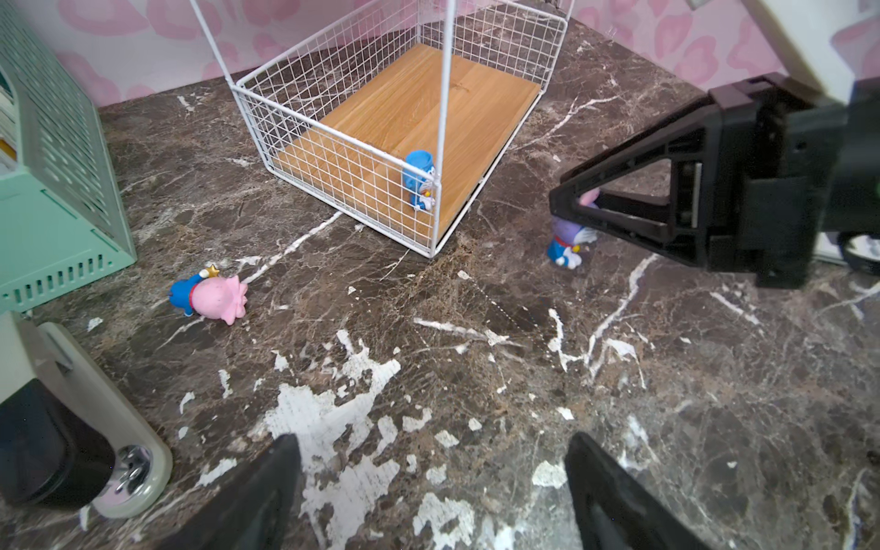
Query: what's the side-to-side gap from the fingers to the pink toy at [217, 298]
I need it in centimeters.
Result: About 15.2 centimeters to the left.
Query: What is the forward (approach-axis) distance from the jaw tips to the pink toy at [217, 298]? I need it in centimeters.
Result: Roughly 12.7 centimeters.
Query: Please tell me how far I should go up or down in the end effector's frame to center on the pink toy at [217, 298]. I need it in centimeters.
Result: Go 2.6 centimeters down.
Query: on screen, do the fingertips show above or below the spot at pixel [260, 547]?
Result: The fingertips appear above the spot at pixel [260, 547] in the image.
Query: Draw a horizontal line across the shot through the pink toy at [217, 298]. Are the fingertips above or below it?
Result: In the shot, the fingertips are below the pink toy at [217, 298].
